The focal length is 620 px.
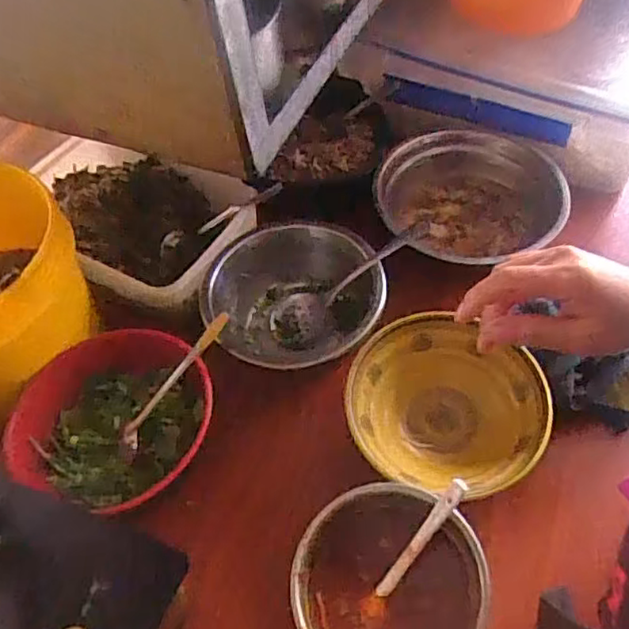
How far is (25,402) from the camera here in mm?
556

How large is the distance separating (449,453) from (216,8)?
0.411 metres

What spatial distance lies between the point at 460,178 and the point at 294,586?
496 mm

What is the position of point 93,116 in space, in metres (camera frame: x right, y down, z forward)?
(-0.171, -0.155, 0.485)

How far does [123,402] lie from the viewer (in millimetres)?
605

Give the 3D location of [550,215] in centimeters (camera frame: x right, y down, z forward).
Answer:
(28.1, -11.8, 71.8)

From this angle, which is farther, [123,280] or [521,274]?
[123,280]

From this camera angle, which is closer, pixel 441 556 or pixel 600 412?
pixel 441 556

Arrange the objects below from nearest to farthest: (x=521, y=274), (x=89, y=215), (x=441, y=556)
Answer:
(x=521, y=274)
(x=441, y=556)
(x=89, y=215)

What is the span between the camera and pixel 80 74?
462mm

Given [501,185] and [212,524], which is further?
[501,185]

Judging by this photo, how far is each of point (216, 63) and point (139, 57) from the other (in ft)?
0.212

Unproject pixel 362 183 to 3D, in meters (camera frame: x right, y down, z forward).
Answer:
(0.057, -0.156, 0.725)

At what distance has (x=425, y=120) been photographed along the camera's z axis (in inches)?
29.15

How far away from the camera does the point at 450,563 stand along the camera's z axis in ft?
1.606

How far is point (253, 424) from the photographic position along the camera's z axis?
61.9 cm

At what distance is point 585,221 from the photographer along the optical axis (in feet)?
2.444

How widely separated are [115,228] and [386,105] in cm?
35.0

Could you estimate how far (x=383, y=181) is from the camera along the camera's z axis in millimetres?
731

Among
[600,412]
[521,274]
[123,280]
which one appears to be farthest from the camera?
[123,280]

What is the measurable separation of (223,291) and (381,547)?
313mm

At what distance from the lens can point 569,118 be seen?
671 mm

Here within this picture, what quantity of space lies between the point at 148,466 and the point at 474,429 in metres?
0.293
